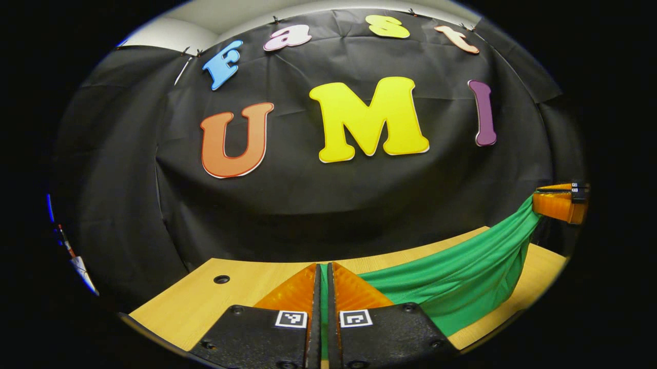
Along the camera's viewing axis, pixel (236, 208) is 50.0 cm out.
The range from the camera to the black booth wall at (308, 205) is 48.2 cm.
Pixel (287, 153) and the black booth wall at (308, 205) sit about 18.9 cm from each other.
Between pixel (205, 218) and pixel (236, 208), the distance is 19.3 cm.
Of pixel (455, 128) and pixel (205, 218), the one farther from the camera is pixel (205, 218).
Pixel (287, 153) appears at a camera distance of 47.9 cm.
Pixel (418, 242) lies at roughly 47.7 cm from the camera.
